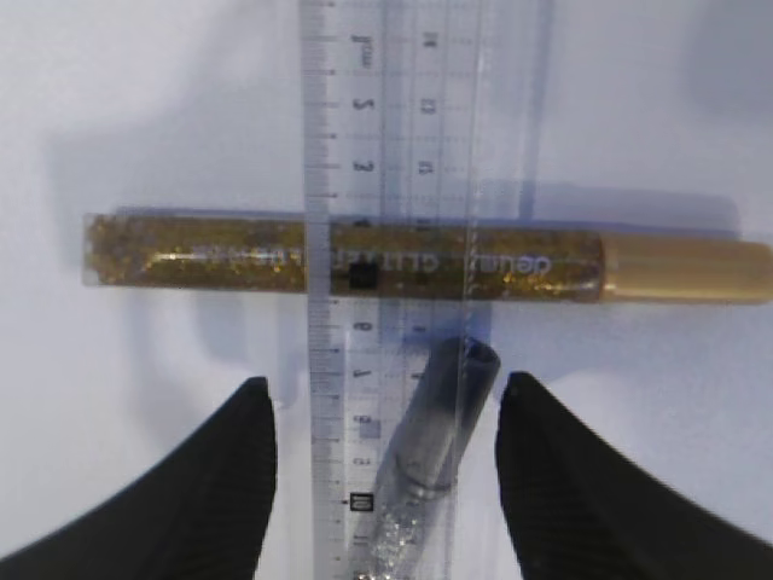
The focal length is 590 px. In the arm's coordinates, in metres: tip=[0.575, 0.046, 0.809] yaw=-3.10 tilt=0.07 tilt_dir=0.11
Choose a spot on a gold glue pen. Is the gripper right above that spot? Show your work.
Gold glue pen: at (364, 256)
Spot straight below the gripper: (383, 392)
Error right in the picture ≈ -0.003 m
Error up in the picture ≈ 0.030 m
Picture right, in the arm's axes = (cos(yaw), sin(yaw)) = (cos(-3.10), sin(-3.10)) = (-0.999, -0.042)
Picture up, in the arm's axes = (-sin(yaw), cos(yaw)) = (0.042, -0.999)
Move = error right · picture right + error up · picture up = -0.003 · (-0.999, -0.042) + 0.030 · (0.042, -0.999) = (0.004, -0.030) m
Goal = tip + move = (0.575, 0.046) + (0.004, -0.030) = (0.579, 0.016) m
Distance to move = √(0.004² + (-0.030)²) = 0.030 m
Lined up (within 0.02 m)? 0.030 ≥ 0.02, so no
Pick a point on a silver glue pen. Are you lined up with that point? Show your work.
Silver glue pen: at (429, 453)
Spot straight below the gripper: (383, 392)
Error right in the picture ≈ 0.010 m
Error up in the picture ≈ -0.014 m
Picture right, in the arm's axes = (cos(yaw), sin(yaw)) = (cos(-3.10), sin(-3.10)) = (-0.999, -0.042)
Picture up, in the arm's axes = (-sin(yaw), cos(yaw)) = (0.042, -0.999)
Move = error right · picture right + error up · picture up = 0.010 · (-0.999, -0.042) + (-0.014) · (0.042, -0.999) = (-0.011, 0.014) m
Goal = tip + move = (0.575, 0.046) + (-0.011, 0.014) = (0.564, 0.060) m
Distance to move = √((-0.011)² + 0.014²) = 0.018 m
Lined up (within 0.02 m)? 0.018 < 0.02, so yes
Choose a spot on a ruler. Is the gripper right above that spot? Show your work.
Ruler: at (399, 181)
Spot straight below the gripper: (383, 392)
Error right in the picture ≈ 0.003 m
Error up in the picture ≈ 0.044 m
Picture right, in the arm's axes = (cos(yaw), sin(yaw)) = (cos(-3.10), sin(-3.10)) = (-0.999, -0.042)
Picture up, in the arm's axes = (-sin(yaw), cos(yaw)) = (0.042, -0.999)
Move = error right · picture right + error up · picture up = 0.003 · (-0.999, -0.042) + 0.044 · (0.042, -0.999) = (-0.001, -0.044) m
Goal = tip + move = (0.575, 0.046) + (-0.001, -0.044) = (0.574, 0.002) m
Distance to move = √((-0.001)² + (-0.044)²) = 0.044 m
Lined up (within 0.02 m)? 0.044 ≥ 0.02, so no
